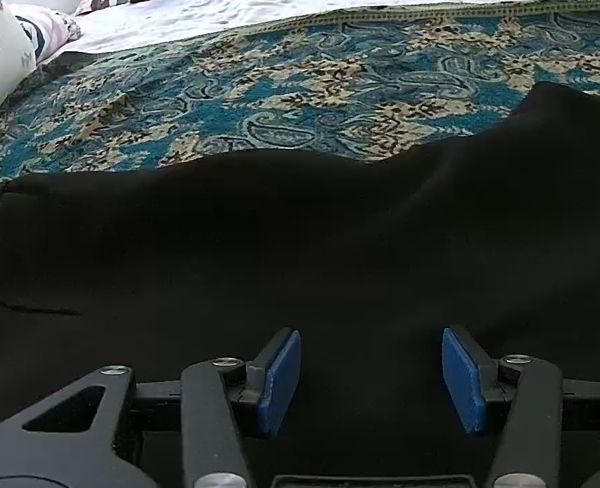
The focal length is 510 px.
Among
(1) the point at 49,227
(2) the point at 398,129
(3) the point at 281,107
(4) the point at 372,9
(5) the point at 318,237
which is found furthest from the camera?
(4) the point at 372,9

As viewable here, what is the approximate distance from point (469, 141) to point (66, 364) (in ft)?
0.683

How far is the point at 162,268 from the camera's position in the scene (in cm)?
22.3

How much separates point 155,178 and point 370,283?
11.1 cm

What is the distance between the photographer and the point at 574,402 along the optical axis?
0.086 m

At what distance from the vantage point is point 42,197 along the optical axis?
0.822ft

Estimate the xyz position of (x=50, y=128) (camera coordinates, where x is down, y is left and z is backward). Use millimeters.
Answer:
(-114, 262, -473)

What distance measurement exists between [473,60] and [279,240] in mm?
275

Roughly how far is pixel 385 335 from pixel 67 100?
0.505m

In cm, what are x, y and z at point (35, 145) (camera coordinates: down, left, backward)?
(-9.2, 26.3, -44.8)

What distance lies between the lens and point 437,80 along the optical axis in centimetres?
37.3

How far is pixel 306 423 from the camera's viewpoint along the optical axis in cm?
14.9

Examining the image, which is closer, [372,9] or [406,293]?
[406,293]

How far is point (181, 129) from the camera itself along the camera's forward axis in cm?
39.7

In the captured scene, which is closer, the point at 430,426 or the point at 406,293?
the point at 430,426

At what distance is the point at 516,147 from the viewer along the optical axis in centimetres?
21.9

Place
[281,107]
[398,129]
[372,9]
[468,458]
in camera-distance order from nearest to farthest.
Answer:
[468,458] < [398,129] < [281,107] < [372,9]

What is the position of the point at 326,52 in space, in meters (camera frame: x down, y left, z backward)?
(-0.189, -0.023, -0.478)

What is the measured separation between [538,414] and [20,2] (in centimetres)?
160.5

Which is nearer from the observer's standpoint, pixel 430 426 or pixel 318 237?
pixel 430 426

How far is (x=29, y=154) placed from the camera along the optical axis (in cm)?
43.9

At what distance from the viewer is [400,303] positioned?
184 millimetres

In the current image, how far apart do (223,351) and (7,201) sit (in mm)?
171
